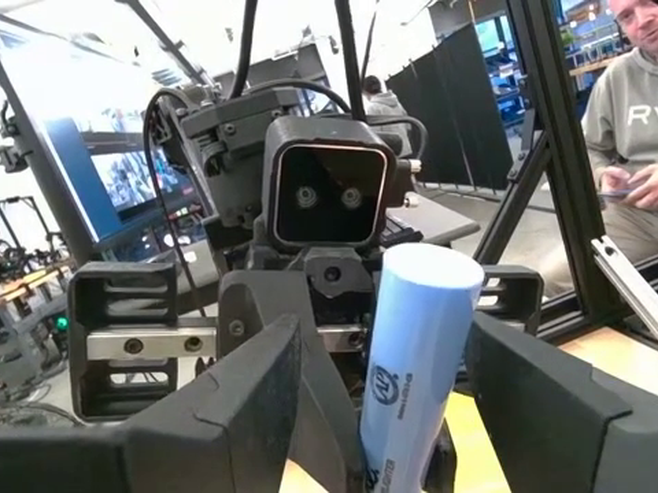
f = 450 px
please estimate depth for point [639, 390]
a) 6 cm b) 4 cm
a) 6 cm
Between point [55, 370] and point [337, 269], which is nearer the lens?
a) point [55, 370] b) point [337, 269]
b) point [337, 269]
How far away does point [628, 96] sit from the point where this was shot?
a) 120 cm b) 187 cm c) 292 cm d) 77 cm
a) 120 cm
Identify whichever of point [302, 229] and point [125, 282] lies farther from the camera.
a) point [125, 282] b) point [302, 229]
b) point [302, 229]
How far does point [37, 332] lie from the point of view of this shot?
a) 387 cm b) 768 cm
a) 387 cm
